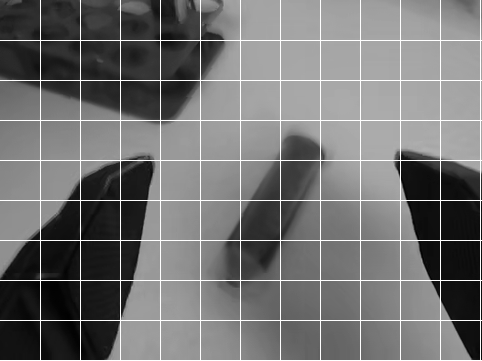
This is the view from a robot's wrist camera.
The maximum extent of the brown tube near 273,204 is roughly ten centimetres.
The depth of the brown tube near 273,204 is twenty centimetres.
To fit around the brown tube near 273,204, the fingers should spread three centimetres.
